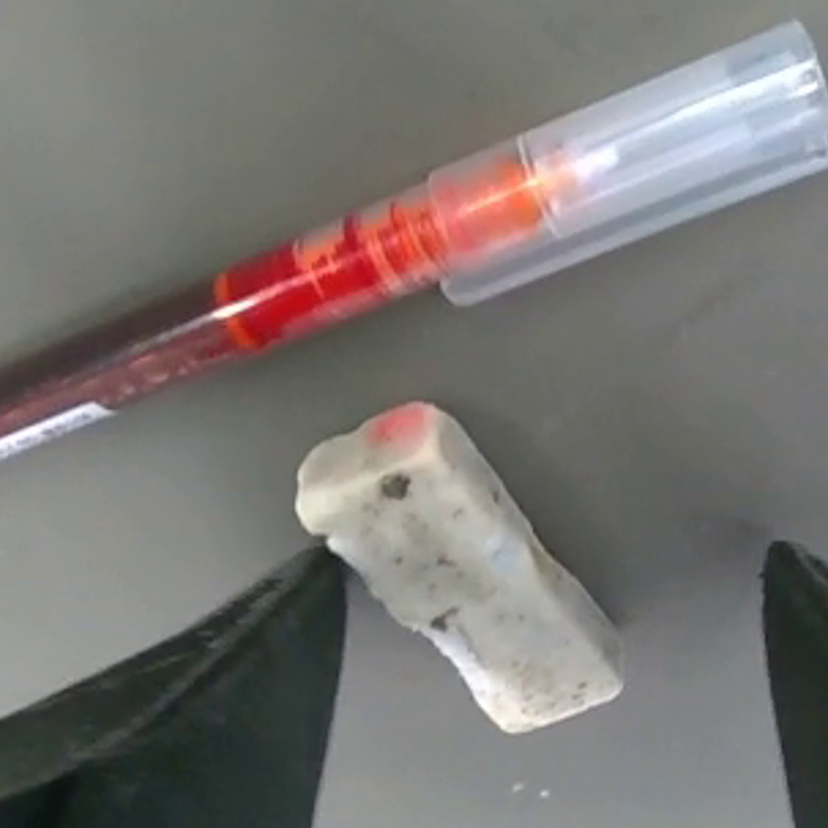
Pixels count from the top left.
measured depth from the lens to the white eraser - 0.127 metres.
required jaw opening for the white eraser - 0.021 metres.
